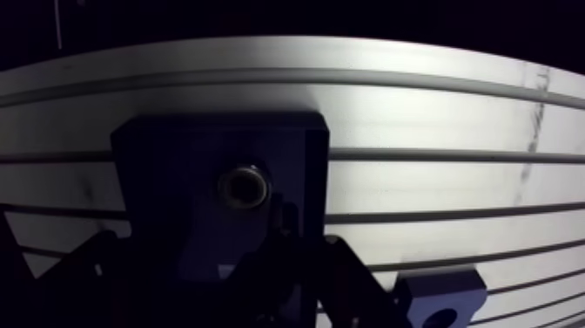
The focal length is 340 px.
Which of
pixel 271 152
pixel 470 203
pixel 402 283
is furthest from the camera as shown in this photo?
pixel 402 283

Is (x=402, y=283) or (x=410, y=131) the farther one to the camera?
(x=402, y=283)

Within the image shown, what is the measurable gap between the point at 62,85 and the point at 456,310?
36.5 cm

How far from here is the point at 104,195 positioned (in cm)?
22.6

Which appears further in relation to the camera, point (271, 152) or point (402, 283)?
point (402, 283)

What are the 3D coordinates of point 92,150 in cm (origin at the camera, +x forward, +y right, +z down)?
(20.9, -14.1, -1.6)

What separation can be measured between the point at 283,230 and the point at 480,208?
0.184 m

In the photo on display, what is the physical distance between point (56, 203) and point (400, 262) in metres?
0.290

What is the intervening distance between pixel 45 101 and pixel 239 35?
15.2 cm

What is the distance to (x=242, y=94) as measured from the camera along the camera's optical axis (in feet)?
0.643

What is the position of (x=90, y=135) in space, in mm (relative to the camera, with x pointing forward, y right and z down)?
(204, -140, -26)

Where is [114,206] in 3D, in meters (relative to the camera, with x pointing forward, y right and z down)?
(0.230, -0.134, 0.025)

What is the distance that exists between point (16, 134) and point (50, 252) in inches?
4.80

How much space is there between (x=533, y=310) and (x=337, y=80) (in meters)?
0.372

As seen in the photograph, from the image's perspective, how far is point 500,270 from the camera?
267 millimetres

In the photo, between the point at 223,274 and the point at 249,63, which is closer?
the point at 249,63

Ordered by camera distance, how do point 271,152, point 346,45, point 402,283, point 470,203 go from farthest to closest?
point 402,283 → point 470,203 → point 271,152 → point 346,45

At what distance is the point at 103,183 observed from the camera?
0.221 m

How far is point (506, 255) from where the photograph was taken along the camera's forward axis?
26.3 centimetres

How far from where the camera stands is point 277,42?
7.16 inches

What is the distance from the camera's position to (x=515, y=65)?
0.602 feet

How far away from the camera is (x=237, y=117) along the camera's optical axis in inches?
7.49

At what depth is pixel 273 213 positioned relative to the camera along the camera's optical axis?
0.509 feet
